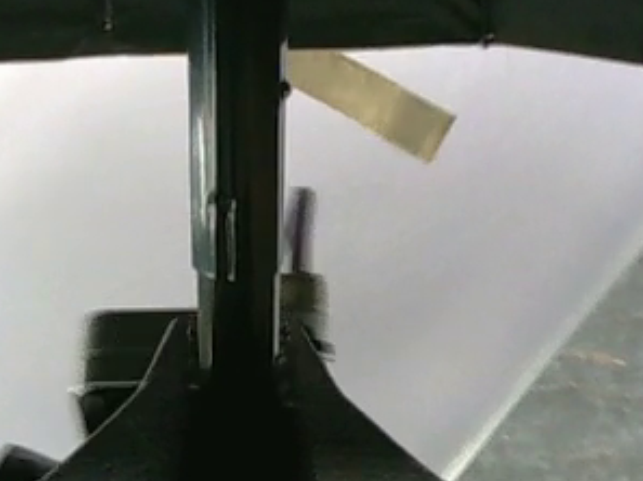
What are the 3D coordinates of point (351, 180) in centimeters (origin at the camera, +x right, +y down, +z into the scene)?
(2.6, -5.4, 77.0)

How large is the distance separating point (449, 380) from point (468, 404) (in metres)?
0.029

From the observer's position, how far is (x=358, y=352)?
2.653 ft

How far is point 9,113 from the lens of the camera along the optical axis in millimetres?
656

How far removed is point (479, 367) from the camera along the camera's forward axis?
84.2 cm

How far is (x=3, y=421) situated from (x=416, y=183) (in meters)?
0.424

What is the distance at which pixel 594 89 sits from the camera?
83.7cm

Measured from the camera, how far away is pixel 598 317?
78.7cm

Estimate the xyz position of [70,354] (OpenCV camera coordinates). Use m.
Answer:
(-0.216, 0.098, 0.715)

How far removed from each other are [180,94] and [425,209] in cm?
25.4

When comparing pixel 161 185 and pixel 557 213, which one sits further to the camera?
pixel 557 213

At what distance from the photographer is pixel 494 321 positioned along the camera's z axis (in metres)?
0.847

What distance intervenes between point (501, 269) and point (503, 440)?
166 mm

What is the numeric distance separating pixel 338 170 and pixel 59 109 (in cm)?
24.9

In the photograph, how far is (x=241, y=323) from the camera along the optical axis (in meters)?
0.097

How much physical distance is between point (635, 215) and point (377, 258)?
0.847 ft

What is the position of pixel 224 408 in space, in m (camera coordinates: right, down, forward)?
(-0.012, 0.020, 0.102)

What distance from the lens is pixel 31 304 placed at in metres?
0.695

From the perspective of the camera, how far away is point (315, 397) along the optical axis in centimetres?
10.6
